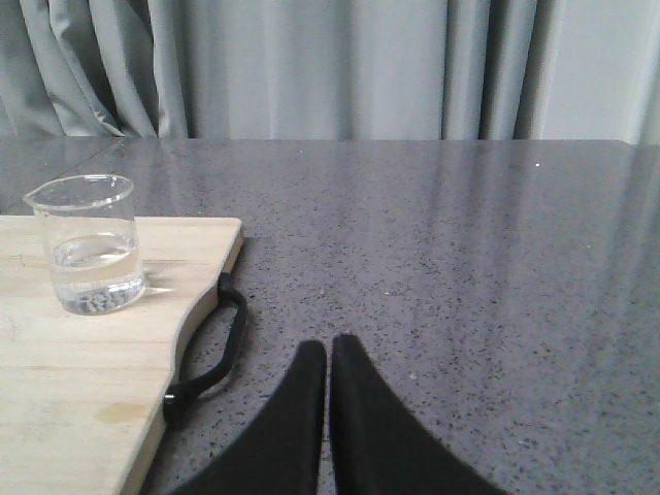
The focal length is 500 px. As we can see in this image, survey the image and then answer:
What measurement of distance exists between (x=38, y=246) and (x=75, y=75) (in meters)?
0.39

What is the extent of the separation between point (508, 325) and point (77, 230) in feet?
0.77

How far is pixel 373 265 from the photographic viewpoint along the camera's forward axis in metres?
0.35

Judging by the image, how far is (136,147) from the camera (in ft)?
2.10

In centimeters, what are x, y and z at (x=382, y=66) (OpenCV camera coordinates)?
(6.3, -22.1, 65.8)

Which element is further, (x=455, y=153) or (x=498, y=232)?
(x=455, y=153)

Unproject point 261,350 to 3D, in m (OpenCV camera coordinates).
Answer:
(-0.038, 0.060, 0.265)

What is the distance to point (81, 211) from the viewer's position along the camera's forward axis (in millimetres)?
245

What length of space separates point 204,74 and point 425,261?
1.551ft

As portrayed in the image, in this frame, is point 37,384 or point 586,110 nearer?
point 37,384

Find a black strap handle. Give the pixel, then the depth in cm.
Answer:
(236, 336), 26.0 cm

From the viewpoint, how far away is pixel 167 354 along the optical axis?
0.23 meters

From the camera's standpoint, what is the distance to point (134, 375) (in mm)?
217

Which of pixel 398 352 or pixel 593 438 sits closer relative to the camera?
pixel 593 438

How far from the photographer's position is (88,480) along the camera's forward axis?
0.560 ft

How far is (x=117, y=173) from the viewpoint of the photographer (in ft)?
1.78

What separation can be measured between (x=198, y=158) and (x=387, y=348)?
414 mm

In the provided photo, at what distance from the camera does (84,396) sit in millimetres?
207

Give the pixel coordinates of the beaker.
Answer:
(87, 243)
